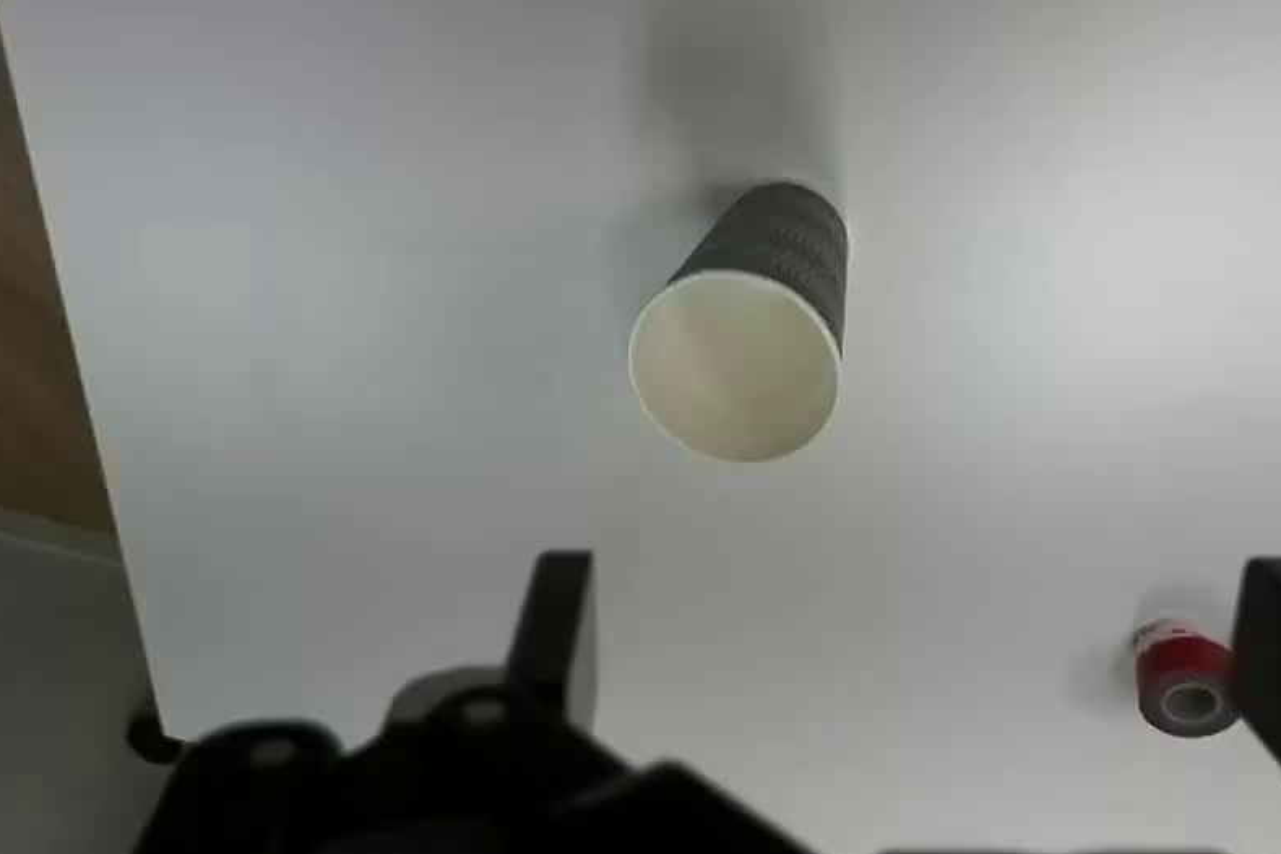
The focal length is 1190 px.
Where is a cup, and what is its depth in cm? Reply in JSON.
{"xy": [757, 327], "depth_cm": 55.8}
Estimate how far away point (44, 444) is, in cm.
203.3
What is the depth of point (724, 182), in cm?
57.0
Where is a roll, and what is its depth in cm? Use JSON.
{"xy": [1181, 679], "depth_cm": 63.7}
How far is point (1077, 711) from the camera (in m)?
0.716
